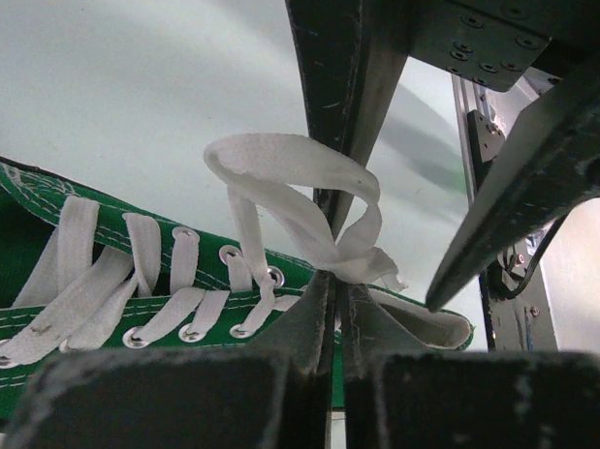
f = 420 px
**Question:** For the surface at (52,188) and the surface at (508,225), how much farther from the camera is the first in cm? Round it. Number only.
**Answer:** 5

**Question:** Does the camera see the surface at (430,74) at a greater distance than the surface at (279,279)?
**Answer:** Yes

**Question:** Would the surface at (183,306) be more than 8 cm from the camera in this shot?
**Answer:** Yes

